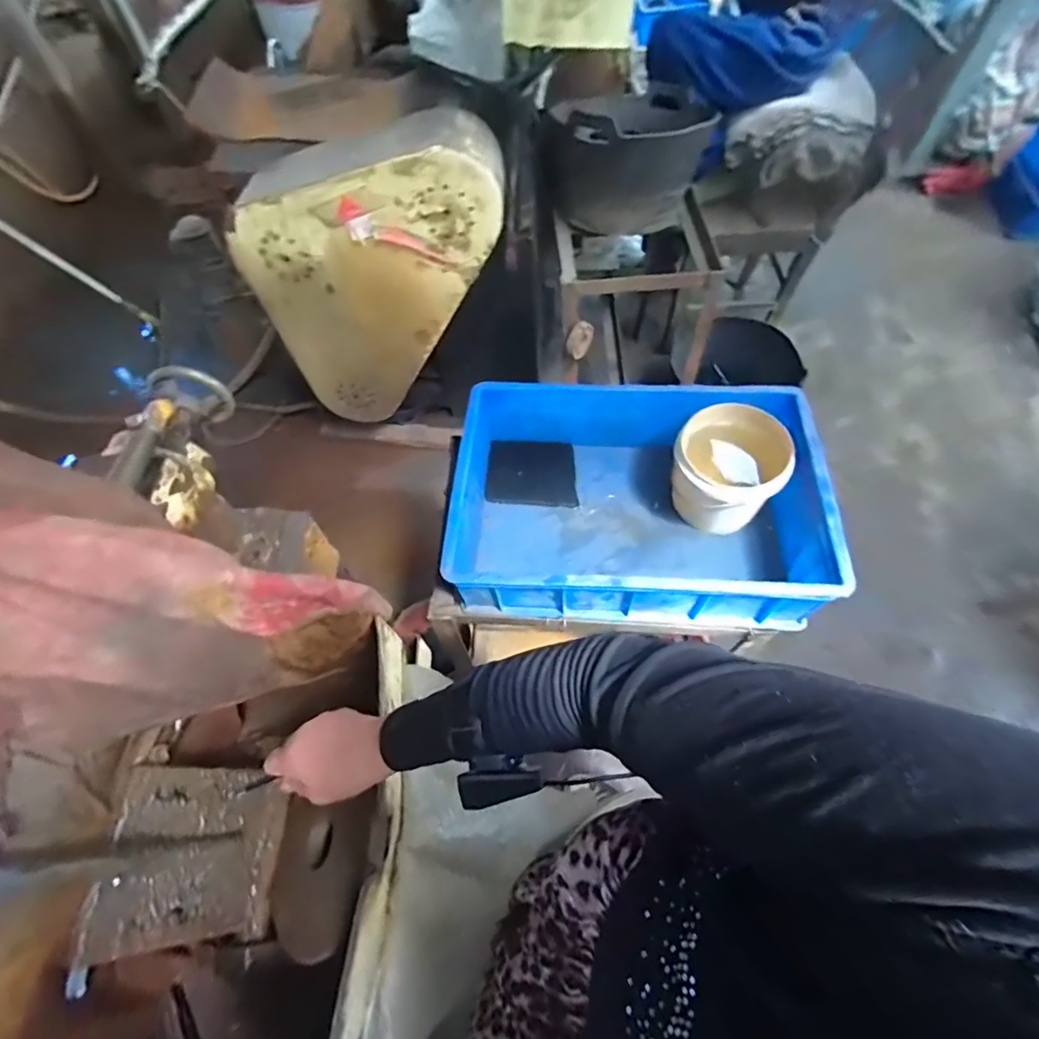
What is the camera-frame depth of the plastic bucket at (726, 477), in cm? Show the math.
Opposite edges: (728, 403), (728, 535)
Physical size across the line of sight ≈ 20.4 cm
Size in pixels = 535 - 403 = 132 px
Focal length ≈ 510 px
Depth = focal length · physical size / size in pixels = 510 · 20.4 / 132 = 78.8 cm
